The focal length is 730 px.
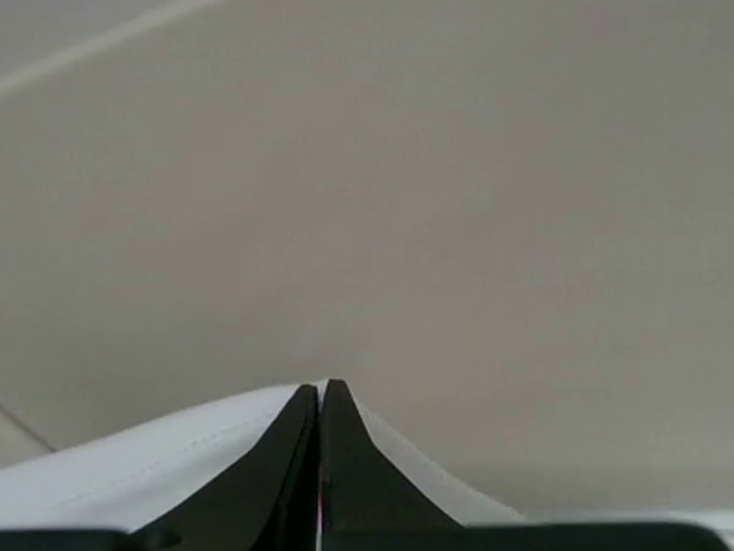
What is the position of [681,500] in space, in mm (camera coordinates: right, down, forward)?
(274, 196, 631)

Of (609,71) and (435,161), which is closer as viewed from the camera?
(609,71)

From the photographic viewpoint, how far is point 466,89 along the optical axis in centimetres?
38.1

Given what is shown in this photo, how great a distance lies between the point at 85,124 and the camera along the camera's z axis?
472 millimetres

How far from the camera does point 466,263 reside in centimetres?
47.7

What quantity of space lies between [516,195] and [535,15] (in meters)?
0.11

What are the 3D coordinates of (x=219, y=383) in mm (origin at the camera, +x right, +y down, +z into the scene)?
(-141, 103, 684)

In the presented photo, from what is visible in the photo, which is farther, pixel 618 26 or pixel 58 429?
pixel 58 429

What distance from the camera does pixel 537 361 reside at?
1.751 ft

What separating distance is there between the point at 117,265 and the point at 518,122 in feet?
1.14

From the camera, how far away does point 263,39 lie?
1.279ft

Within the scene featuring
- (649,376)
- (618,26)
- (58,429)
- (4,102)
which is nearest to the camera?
(618,26)

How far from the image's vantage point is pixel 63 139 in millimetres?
488

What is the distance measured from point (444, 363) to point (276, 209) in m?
0.18

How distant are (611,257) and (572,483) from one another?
29.4cm

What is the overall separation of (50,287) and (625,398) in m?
0.49

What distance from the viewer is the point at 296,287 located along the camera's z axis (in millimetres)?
541

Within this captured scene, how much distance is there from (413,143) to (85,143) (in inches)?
8.86

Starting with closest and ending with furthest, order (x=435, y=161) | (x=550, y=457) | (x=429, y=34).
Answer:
1. (x=429, y=34)
2. (x=435, y=161)
3. (x=550, y=457)

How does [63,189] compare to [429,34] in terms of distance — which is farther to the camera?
[63,189]

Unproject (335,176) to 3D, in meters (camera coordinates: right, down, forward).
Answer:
(-0.020, -0.060, 0.448)

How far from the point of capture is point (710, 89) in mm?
348

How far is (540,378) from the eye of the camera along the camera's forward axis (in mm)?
548
